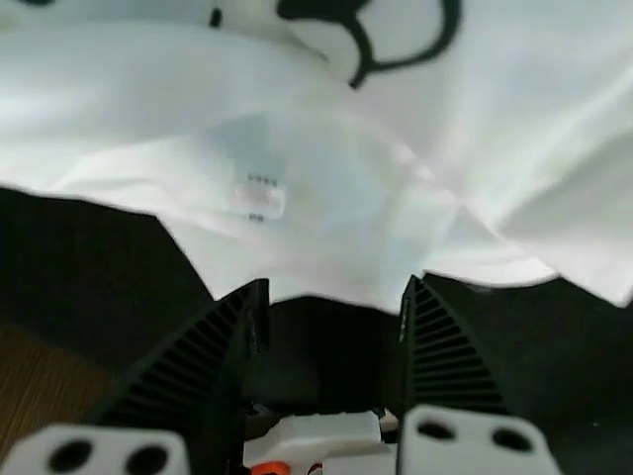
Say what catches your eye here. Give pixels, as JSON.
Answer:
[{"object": "white shirt", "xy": [346, 148]}]

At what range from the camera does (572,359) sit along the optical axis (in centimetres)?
19.7
